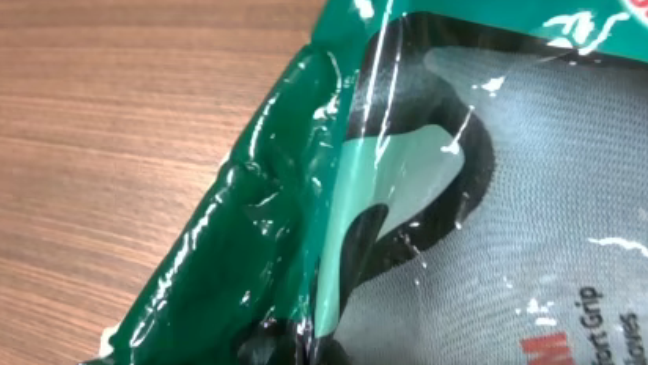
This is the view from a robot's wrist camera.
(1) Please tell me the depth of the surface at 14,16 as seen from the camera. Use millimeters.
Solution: 327 millimetres
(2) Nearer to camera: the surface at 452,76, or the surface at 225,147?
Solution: the surface at 452,76
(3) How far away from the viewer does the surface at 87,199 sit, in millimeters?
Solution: 263 millimetres
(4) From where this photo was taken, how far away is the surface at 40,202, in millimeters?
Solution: 273 millimetres
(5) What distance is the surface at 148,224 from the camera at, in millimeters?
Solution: 245 millimetres
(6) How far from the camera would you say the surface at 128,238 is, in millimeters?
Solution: 246 millimetres
